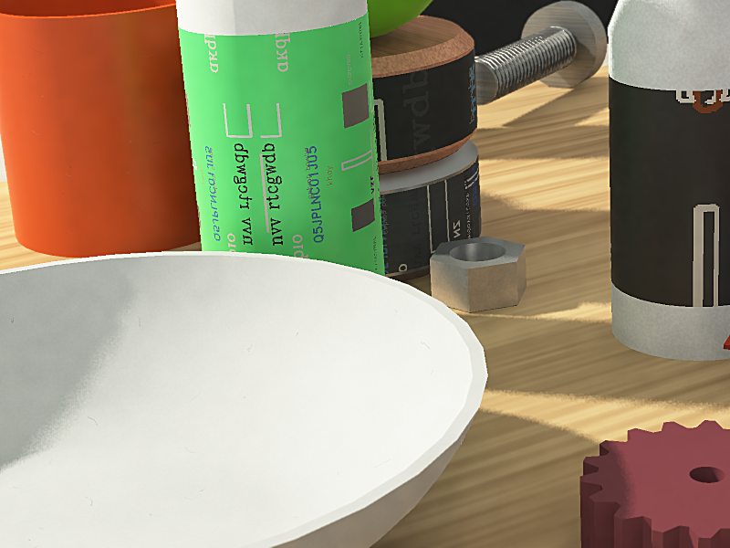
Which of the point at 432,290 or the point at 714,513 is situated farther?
the point at 432,290

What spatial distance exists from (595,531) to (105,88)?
25.5cm

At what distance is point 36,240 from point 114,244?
1.19 inches

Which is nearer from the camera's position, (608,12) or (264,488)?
(264,488)

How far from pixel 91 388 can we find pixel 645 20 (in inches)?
6.45

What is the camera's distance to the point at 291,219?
1.283ft

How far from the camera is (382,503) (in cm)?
26.1

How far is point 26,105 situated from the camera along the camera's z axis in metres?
0.499

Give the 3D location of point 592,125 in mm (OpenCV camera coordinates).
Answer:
(94, -61, 630)

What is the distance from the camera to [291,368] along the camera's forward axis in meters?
0.368

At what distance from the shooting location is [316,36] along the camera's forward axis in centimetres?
37.8

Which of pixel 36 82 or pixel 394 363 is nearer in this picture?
pixel 394 363

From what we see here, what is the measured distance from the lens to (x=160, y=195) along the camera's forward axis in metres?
0.505

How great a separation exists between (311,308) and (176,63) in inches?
6.07

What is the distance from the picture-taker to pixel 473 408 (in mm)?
289

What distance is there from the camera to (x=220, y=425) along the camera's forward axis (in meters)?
0.364

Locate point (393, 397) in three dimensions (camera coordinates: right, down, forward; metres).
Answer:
(0.006, 0.028, 0.340)
